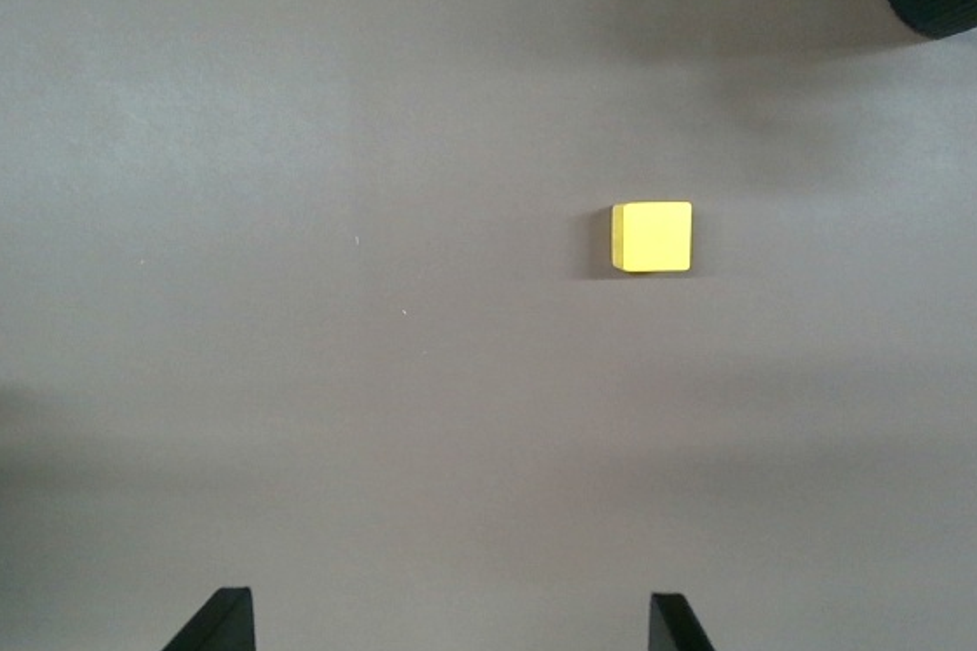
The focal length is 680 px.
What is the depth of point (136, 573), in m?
0.596
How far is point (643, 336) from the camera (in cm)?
55.5
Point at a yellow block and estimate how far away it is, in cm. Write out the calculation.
Position in the image: (650, 232)
Opposite edges: (651, 202), (651, 270)
Span in the image = 270 − 202 = 68 px
True span ≈ 4.9 cm
Depth = focal length × true span ÷ span in the image = 680 × 4.9 ÷ 68 = 49.0 cm
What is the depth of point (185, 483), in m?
0.578
